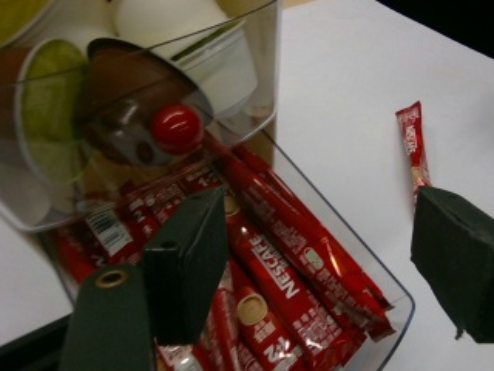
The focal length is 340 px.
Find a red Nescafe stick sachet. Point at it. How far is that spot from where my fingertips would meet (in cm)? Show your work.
Where the fingertips would meet: at (323, 207), depth ≈ 11.4 cm
Red Nescafe stick sachet: at (309, 249), depth ≈ 17.6 cm
Forward = object depth − fingertip depth = 17.6 − 11.4 = 6.2 cm
Right of the fingertips ≈ -0.2 cm
Down from the fingertips ≈ 2.6 cm
Straight-line distance = √(forward² + right² + down²) = √(6.2² + (-0.2)² + 2.6²) = 6.7 cm
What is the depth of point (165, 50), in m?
0.120
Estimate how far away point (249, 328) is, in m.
0.165
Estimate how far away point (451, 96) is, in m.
0.379
